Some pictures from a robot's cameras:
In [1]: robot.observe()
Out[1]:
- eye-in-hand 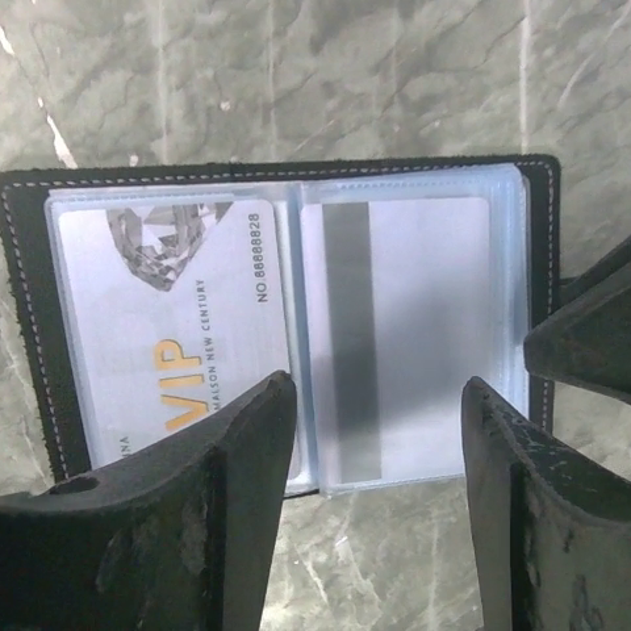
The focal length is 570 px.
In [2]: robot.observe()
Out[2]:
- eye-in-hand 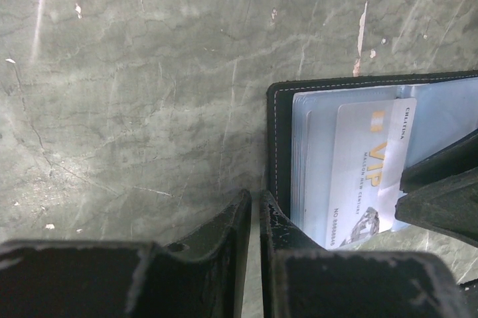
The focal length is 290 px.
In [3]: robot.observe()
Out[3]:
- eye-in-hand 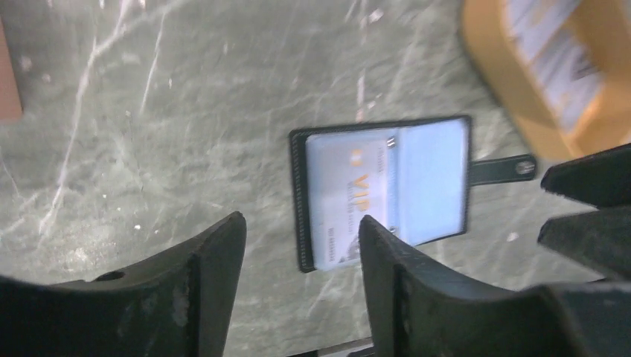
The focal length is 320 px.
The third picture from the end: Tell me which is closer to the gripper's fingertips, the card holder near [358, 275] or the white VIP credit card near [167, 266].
the card holder
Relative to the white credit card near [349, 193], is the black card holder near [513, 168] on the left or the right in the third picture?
right
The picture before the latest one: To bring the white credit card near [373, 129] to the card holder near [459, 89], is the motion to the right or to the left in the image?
right
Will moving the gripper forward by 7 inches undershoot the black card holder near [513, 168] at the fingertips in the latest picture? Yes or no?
no
